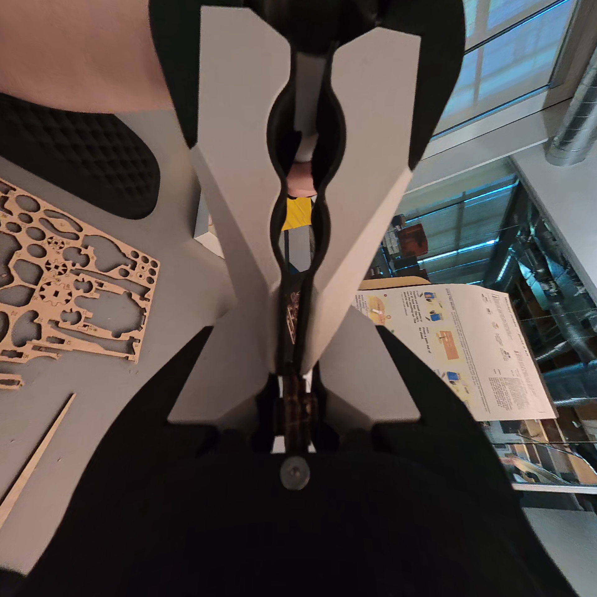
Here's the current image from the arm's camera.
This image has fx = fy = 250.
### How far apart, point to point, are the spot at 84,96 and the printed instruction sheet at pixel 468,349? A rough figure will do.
About 0.64 metres.

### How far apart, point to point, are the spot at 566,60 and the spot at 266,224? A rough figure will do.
About 4.06 metres.

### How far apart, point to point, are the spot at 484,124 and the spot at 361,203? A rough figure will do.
About 3.96 metres.

